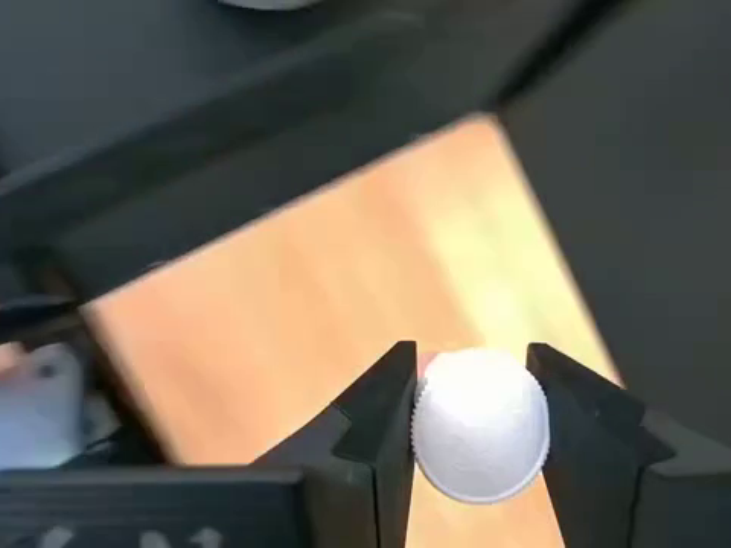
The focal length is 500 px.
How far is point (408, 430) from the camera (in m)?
0.088
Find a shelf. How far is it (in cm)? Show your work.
Pixel: (335, 259)
Endpoints: (155, 430), (550, 243)
Size in the image = sqrt((550 - 155)^2 + (430 - 243)^2) = 437 px
Actual size: about 19.8 cm
Distance = focal length * actual size / size in the image = 500 * 19.8 / 437 = 22.7 cm
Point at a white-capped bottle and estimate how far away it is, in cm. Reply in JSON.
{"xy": [482, 423], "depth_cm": 8.6}
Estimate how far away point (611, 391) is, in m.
0.079
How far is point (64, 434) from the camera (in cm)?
22.1
